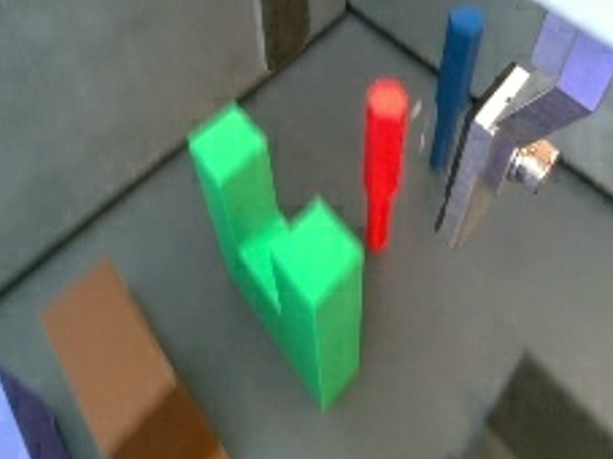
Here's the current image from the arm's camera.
Query: How about the red stick at (387, 101), does it exceed 0.049 meters across? (yes/no)
Result: No
Query: checking depth order, the brown block at (139, 411) or the bright green U-shaped block at (303, 276) nearer the camera?
Result: The brown block
Query: camera to the red stick at (387, 101) distance pls
Result: Around 0.230 meters
